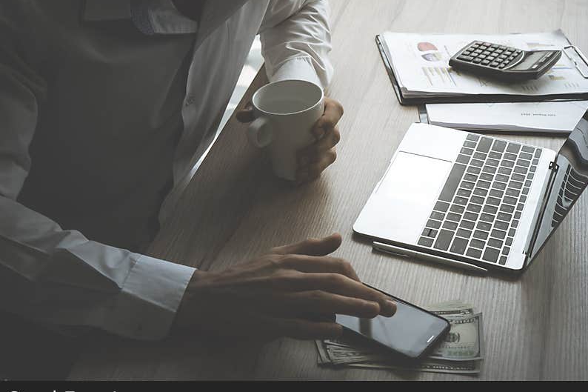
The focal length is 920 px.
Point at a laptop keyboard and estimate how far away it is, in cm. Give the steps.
Pixel: (482, 199)
Edge pixels: (452, 253), (513, 143)
Apparent size = sqrt((513 - 452)**2 + (253 - 143)**2) = 126 px
True size ~ 13.9 cm
Depth = focal length * true size / apparent size = 920 * 13.9 / 126 = 101.5 cm
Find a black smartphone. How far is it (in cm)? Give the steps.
Pixel: (401, 330)
Edge pixels: (335, 321), (446, 334)
Apparent size = sqrt((446 - 335)**2 + (334 - 321)**2) = 112 px
True size ~ 10.9 cm
Depth = focal length * true size / apparent size = 920 * 10.9 / 112 = 89.5 cm
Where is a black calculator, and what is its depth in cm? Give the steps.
Pixel: (503, 61)
Edge pixels: (450, 58), (554, 63)
Apparent size = sqrt((554 - 450)**2 + (63 - 58)**2) = 104 px
True size ~ 13.8 cm
Depth = focal length * true size / apparent size = 920 * 13.8 / 104 = 122.1 cm
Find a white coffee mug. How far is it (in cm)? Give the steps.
Pixel: (285, 121)
Edge pixels: (274, 173), (294, 80)
Apparent size = sqrt((294 - 274)**2 + (173 - 80)**2) = 95 px
True size ~ 10.8 cm
Depth = focal length * true size / apparent size = 920 * 10.8 / 95 = 104.6 cm
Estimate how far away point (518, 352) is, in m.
0.886
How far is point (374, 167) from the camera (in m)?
1.096
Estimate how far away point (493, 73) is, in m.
1.221
